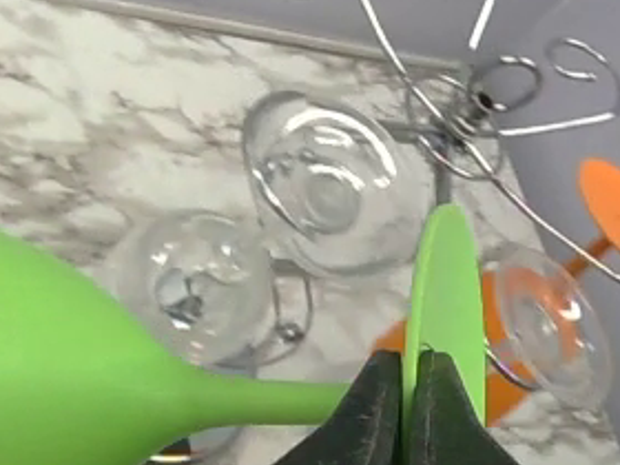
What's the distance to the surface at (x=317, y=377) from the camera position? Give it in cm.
69.3 cm
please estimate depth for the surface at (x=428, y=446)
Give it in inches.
3.9 in
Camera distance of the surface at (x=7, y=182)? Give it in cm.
62.9 cm
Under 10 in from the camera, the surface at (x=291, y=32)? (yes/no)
no
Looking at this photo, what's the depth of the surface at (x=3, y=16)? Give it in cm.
69.1 cm
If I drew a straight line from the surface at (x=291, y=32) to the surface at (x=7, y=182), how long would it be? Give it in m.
0.342 m
